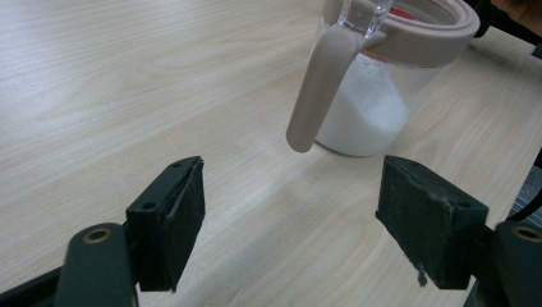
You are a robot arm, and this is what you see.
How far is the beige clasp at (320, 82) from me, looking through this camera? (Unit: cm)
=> 13 cm.
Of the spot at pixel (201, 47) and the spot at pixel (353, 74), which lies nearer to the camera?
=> The spot at pixel (353, 74).
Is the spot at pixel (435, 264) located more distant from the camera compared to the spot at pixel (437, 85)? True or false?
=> False.
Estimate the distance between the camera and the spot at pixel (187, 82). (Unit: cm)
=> 22 cm.
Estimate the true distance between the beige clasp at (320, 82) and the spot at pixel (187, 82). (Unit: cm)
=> 13 cm.
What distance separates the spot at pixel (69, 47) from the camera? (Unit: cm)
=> 22 cm.
